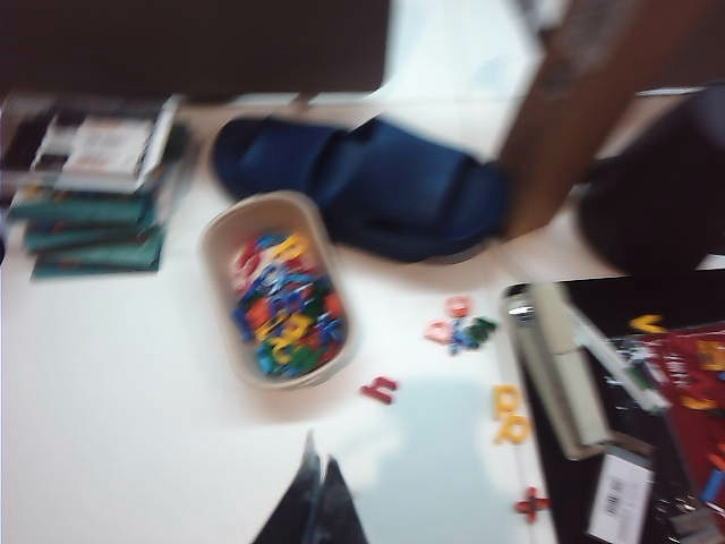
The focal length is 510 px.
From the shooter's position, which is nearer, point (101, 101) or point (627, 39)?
point (627, 39)

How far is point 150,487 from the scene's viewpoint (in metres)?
0.450

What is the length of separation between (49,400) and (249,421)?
189 millimetres

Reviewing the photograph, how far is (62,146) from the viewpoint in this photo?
521mm

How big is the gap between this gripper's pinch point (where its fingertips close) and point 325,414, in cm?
39.8

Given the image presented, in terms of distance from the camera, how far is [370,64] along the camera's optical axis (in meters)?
0.577

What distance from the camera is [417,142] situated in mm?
487

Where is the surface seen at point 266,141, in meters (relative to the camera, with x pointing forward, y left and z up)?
(0.550, 0.109, 0.138)

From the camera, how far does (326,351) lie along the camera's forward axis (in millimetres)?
484

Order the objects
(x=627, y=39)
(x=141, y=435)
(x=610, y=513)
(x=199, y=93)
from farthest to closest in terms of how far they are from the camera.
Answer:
(x=199, y=93)
(x=141, y=435)
(x=610, y=513)
(x=627, y=39)

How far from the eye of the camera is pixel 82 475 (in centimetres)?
45.3

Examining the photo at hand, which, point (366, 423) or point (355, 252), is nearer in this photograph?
point (366, 423)

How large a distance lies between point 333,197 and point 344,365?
16.4cm

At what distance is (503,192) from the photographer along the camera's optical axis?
49.8 cm

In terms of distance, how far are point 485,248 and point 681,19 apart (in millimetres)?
279

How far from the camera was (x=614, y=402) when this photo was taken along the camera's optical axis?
47.8 centimetres

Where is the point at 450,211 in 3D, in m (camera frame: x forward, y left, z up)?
(0.485, -0.077, 0.056)

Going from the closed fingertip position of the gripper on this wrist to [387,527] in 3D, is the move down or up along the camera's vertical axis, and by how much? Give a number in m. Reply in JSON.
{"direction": "down", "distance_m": 0.181}

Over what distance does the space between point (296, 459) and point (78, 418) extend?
0.670ft

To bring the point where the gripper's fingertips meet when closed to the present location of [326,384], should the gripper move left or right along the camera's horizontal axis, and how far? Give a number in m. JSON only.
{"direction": "left", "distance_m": 0.031}

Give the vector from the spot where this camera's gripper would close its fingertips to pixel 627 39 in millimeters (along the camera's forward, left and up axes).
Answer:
(238, -175, 186)

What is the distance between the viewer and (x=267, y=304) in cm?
50.4

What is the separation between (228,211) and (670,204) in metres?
0.416

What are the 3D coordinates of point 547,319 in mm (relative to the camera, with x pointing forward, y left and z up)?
(460, -159, -43)

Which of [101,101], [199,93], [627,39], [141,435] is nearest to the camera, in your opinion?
[627,39]

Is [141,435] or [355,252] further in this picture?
[355,252]

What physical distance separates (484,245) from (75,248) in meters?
0.431
